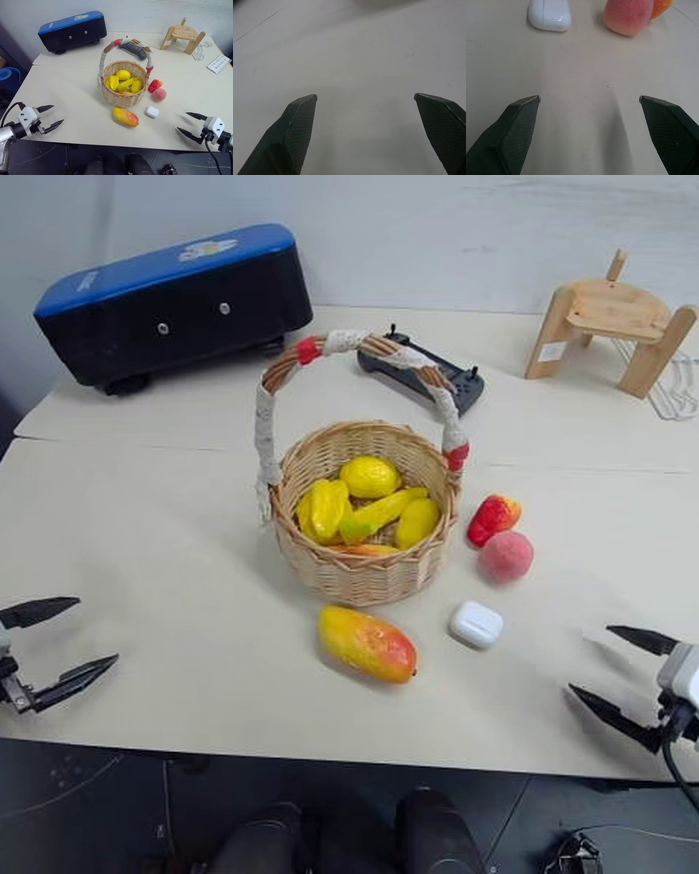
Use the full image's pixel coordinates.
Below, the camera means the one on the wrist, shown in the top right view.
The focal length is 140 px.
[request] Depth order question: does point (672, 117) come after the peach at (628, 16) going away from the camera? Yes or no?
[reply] No.
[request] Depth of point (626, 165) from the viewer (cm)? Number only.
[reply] 10.4
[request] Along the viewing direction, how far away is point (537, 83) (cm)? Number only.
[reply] 13.0
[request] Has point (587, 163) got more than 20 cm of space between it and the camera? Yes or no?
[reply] No.
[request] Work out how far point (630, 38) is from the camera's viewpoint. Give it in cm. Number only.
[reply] 19.6
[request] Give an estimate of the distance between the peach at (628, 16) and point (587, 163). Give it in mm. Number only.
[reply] 163
